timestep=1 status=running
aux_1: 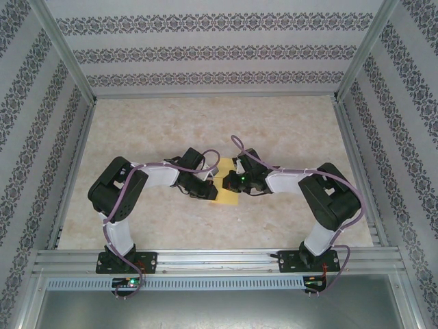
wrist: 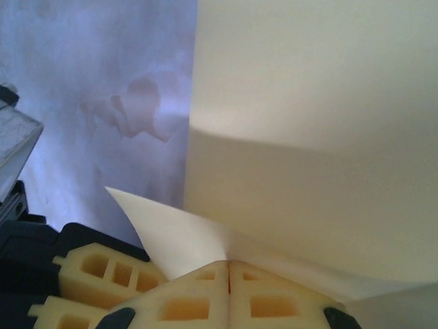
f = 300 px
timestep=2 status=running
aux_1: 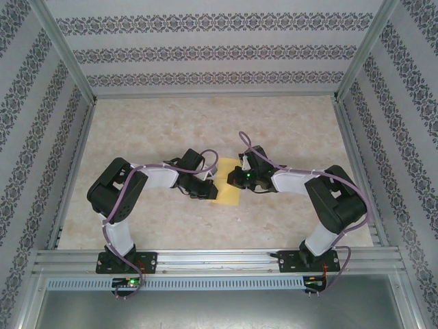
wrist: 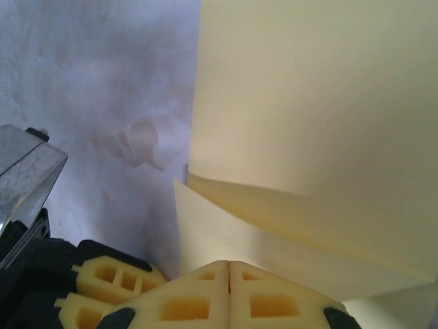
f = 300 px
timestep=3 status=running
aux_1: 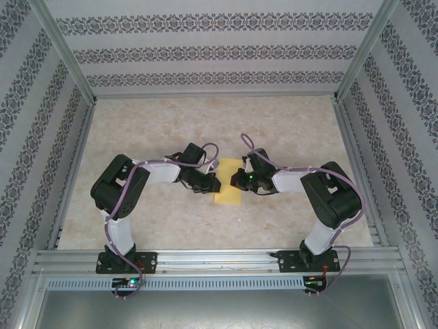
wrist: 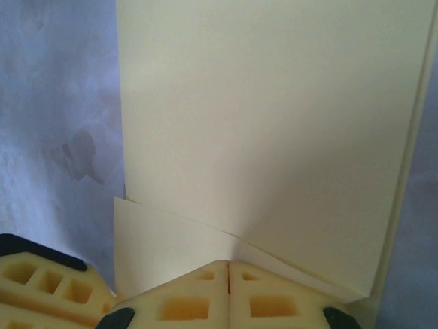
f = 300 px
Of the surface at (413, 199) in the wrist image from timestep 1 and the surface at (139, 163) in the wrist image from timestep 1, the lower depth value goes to the surface at (413, 199) in the wrist image from timestep 1.
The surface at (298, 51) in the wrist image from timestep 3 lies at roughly 6.9 centimeters from the camera.
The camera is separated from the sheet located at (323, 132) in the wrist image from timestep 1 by 8.0 centimeters.
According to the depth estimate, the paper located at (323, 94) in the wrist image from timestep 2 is 9.1 centimeters from the camera.
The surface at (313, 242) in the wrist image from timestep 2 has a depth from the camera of 10.0 centimeters.
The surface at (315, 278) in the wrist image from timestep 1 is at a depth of 7.9 centimeters.
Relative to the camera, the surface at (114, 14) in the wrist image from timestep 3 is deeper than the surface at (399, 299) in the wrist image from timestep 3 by 5.4 centimeters.
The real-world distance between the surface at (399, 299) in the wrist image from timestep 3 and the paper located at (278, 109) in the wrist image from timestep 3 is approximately 5.1 centimeters.
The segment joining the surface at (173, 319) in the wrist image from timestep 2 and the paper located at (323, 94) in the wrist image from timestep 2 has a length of 7.6 centimeters.
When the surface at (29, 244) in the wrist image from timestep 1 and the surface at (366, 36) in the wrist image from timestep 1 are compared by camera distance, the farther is the surface at (29, 244) in the wrist image from timestep 1.
